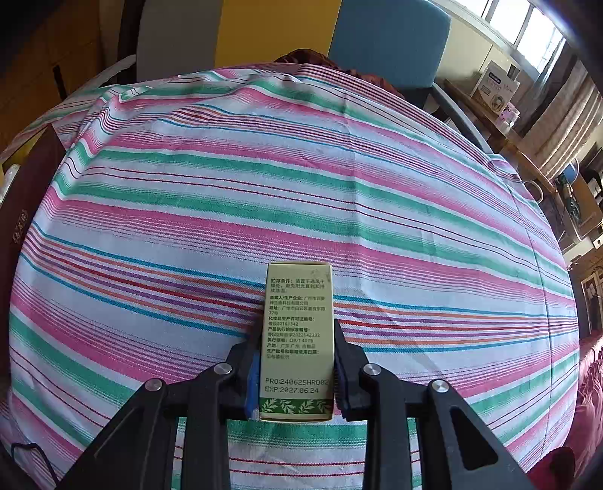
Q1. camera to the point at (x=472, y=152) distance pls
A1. about 29.3 centimeters

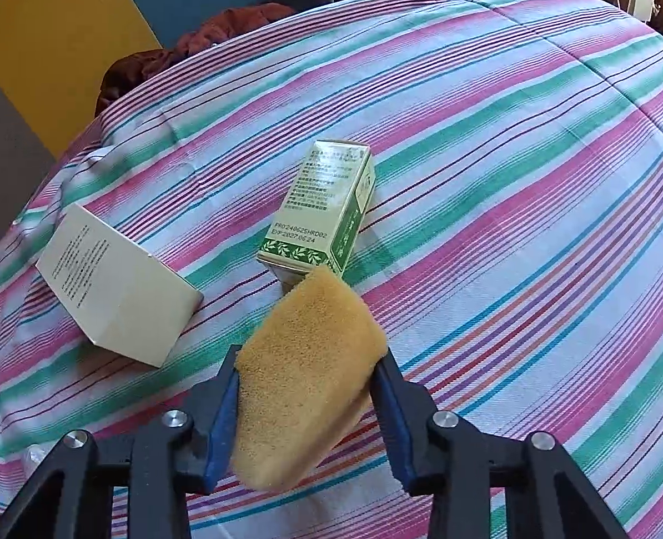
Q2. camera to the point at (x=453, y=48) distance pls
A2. about 22.7 centimeters

